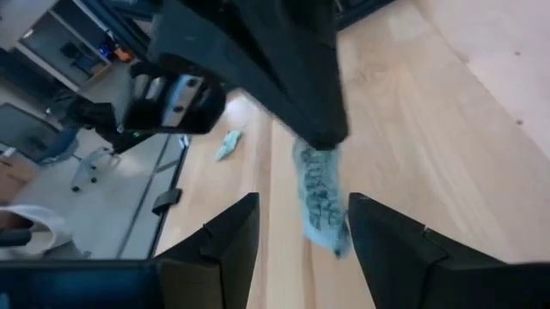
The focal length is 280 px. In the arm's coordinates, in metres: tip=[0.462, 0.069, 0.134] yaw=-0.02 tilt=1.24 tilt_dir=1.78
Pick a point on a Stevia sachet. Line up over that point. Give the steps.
Stevia sachet: pixel (319, 190)
Spot straight below the gripper: (302, 203)
Error right in the image: about 0.009 m
Error up in the image: about -0.001 m
Image right, in the arm's axes = (cos(yaw), sin(yaw)) = (cos(-0.02), sin(-0.02)) = (1.000, -0.020)
Image up, in the arm's axes = (-sin(yaw), cos(yaw)) = (0.020, 1.000)
Move = error right * image right + error up * image up = 0.009 * (1.000, -0.020) + (-0.001) * (0.020, 1.000) = (0.009, -0.001) m
Target = tip + move = (0.462, 0.069) + (0.009, -0.001) = (0.471, 0.068) m
Length of the move = sqrt(0.009^2 + (-0.001)^2) = 0.009 m
Lined up already (within 0.02 m)? 0.009 < 0.02, so yes
